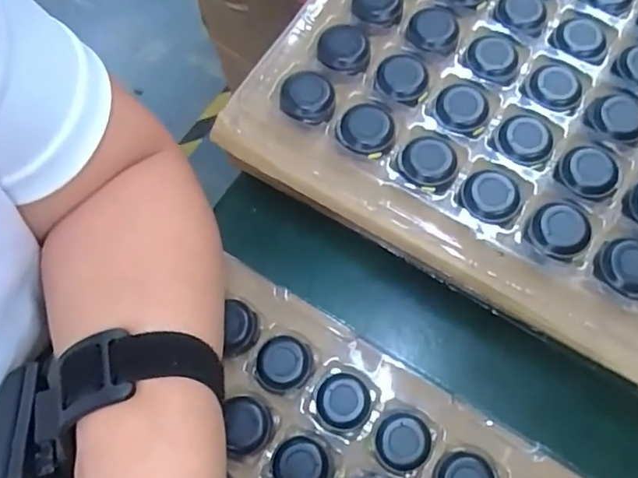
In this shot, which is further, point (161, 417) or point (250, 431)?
point (250, 431)

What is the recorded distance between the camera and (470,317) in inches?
12.67

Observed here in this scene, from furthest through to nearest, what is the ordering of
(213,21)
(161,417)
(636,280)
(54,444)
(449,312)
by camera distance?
(213,21)
(449,312)
(636,280)
(54,444)
(161,417)

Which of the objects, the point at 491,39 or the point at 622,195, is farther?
the point at 491,39

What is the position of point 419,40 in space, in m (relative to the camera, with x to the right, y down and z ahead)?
(0.056, -0.110, 0.315)

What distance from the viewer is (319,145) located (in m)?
0.297

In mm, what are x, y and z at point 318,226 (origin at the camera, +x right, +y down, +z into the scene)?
(0, -7, 347)

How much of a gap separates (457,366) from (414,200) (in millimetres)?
98

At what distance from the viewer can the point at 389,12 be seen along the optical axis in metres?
0.318

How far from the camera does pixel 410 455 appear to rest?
28.3cm

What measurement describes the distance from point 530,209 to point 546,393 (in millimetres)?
104

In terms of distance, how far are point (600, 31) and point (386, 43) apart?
0.391ft

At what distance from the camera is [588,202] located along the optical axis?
276 mm

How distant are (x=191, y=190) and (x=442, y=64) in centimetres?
15.3

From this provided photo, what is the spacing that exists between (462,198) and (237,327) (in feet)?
0.451

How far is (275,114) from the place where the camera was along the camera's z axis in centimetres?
30.0

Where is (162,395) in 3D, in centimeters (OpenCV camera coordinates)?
(-5.9, 6.0, 21.9)

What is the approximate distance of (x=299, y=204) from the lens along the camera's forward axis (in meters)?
0.351

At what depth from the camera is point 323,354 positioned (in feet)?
1.016

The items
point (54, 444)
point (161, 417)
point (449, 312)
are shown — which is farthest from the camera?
point (449, 312)

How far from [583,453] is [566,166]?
0.149 m

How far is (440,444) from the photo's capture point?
28.9 cm
